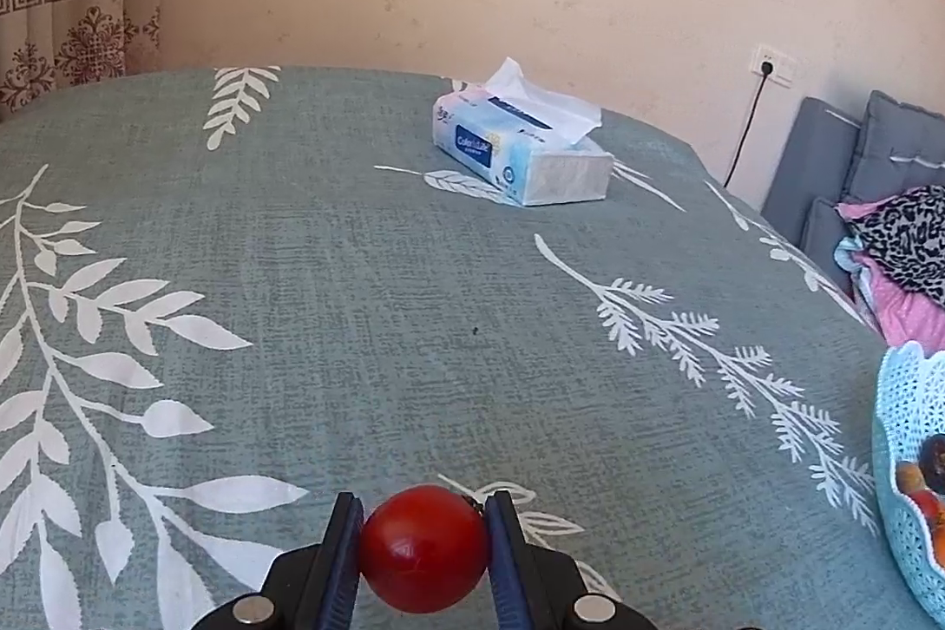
Measure how far the tissue box @ (498,141) and the small red fruit @ (421,556) are from each other.

0.330 m

How wide is the small red fruit @ (421,556), for grasping purposes?

0.028 m

Work out which of the small red fruit @ (421,556) and the tissue box @ (498,141) is closer to the camera.

The small red fruit

